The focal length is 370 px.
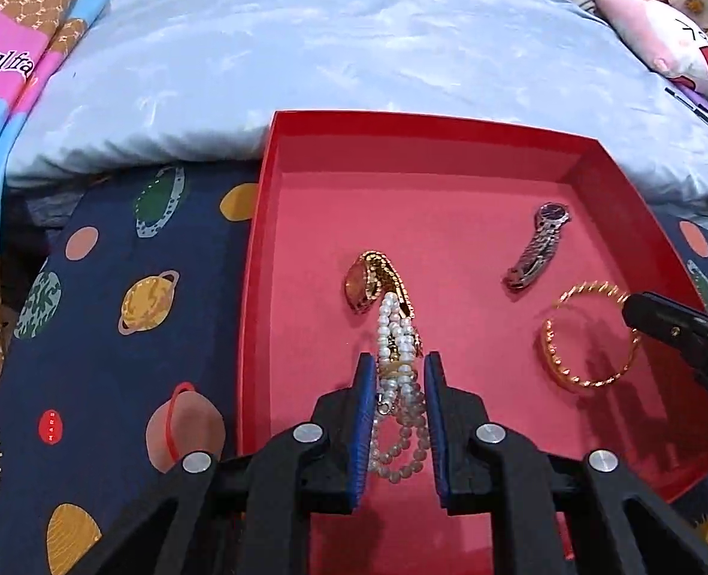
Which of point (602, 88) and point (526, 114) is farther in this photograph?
point (602, 88)

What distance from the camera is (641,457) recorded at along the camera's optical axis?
0.468 feet

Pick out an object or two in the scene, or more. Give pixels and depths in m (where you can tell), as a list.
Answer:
- planet-print sheet [116, 332]: 0.172 m
- red tray [589, 159]: 0.233 m
- pearl bracelet [399, 332]
- silver watch [535, 250]: 0.210 m
- gold watch [366, 283]: 0.180 m

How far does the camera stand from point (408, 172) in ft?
0.807

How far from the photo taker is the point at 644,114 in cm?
32.4

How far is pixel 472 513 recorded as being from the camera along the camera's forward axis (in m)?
0.067

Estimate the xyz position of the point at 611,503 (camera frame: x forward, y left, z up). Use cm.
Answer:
(4.9, -4.7, -4.3)

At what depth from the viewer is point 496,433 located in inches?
3.05

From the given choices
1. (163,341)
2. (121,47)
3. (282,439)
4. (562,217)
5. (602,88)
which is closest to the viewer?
(282,439)

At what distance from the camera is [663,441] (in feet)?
0.479

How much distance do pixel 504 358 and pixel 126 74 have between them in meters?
0.375

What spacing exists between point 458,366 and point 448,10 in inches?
20.50

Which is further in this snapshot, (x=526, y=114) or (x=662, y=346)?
(x=526, y=114)

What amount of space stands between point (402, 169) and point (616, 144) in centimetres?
21.0

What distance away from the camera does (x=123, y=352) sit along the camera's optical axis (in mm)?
167

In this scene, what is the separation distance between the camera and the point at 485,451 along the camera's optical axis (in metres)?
0.074

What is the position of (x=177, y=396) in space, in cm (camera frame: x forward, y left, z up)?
(15.7, 8.5, -5.2)

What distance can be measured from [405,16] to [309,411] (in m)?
0.452
